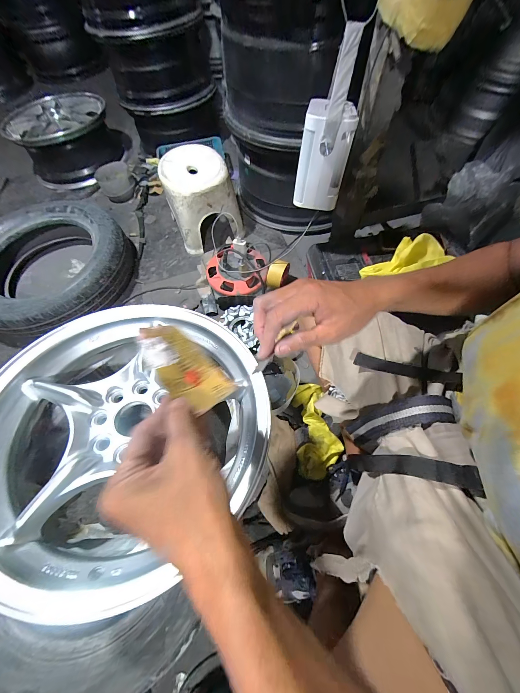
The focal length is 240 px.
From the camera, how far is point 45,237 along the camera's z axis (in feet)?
2.86

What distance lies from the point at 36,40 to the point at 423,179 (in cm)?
188.8

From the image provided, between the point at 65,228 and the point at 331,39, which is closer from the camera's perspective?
the point at 331,39

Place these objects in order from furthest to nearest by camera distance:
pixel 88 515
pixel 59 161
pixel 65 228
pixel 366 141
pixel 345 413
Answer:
1. pixel 59 161
2. pixel 65 228
3. pixel 88 515
4. pixel 366 141
5. pixel 345 413

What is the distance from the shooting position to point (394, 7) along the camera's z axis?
35.6 centimetres

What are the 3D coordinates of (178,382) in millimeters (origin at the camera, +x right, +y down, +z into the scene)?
(-83, 37, 249)

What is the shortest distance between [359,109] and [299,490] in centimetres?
80.5

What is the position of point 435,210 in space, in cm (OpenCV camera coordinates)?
(50.5, -39.2, 70.4)

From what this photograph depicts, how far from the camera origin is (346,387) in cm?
46.3

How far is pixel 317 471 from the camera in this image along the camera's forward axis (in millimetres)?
584

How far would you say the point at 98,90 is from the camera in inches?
39.73

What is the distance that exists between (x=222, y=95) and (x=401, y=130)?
824mm

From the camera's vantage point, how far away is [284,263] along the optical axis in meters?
0.79

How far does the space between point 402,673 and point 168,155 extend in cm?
114.4

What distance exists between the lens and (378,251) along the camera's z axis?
26.26 inches

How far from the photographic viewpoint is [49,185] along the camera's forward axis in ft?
3.65

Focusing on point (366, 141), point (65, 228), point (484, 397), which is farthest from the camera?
point (65, 228)

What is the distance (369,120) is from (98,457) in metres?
0.75

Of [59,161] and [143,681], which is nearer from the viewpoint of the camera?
[143,681]

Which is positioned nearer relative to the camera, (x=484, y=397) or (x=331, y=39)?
(x=484, y=397)

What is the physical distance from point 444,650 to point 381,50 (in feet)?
2.46

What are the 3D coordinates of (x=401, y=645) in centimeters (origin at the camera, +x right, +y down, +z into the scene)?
(12.0, 25.5, 20.8)

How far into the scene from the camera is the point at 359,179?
1.945ft
